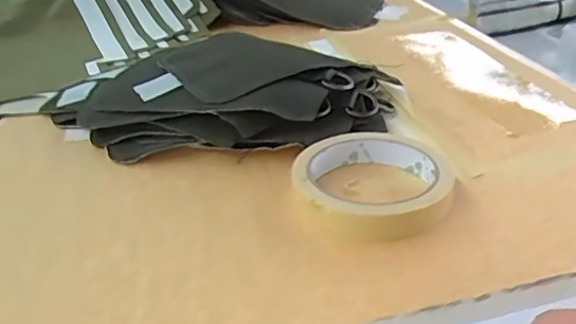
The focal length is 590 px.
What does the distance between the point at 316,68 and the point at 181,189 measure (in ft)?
0.460

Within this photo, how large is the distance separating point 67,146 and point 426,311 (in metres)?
0.294

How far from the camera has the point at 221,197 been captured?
0.383 m

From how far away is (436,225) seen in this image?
34.0 centimetres

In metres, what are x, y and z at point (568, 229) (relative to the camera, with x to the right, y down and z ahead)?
(0.157, 0.038, 0.331)

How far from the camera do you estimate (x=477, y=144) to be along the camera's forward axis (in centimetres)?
43.0

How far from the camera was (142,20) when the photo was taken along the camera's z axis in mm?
673

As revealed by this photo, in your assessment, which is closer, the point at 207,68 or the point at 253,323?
the point at 253,323

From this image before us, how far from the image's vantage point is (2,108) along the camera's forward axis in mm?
500

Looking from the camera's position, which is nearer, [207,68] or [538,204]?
[538,204]

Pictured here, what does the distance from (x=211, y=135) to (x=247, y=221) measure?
0.084m

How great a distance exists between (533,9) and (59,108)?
245.1 centimetres

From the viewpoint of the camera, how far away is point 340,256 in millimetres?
324

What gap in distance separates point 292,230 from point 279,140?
82 millimetres

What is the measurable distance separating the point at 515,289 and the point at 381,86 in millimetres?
237

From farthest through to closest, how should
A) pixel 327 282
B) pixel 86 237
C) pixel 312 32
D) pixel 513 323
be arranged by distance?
pixel 312 32
pixel 86 237
pixel 327 282
pixel 513 323

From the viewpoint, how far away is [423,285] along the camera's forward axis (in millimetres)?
296

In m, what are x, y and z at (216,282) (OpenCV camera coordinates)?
(-0.037, 0.062, 0.307)

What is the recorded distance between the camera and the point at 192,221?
0.357 metres

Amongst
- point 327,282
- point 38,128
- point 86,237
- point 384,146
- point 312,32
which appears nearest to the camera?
point 327,282

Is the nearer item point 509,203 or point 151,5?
point 509,203

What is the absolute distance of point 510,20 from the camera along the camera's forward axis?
2405 millimetres

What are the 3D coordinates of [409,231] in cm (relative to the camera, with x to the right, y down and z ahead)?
(6.9, 4.0, 33.8)
